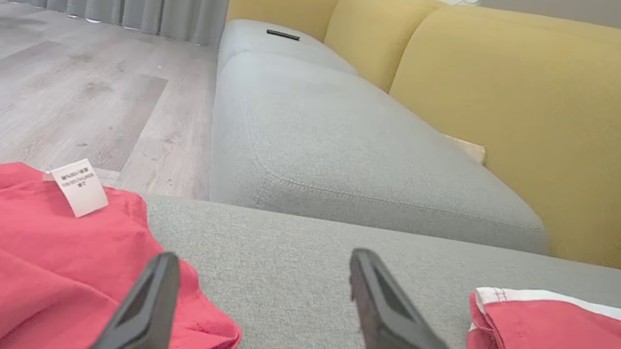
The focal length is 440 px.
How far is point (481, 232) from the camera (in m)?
0.704
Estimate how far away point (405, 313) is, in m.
0.084
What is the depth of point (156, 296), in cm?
8.8
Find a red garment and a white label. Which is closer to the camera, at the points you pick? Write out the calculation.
Red garment: at (34, 268), depth ≈ 21.1 cm
White label: at (77, 179), depth ≈ 28.0 cm
Compare the depths: 21.1 < 28.0
Closer to the camera: red garment
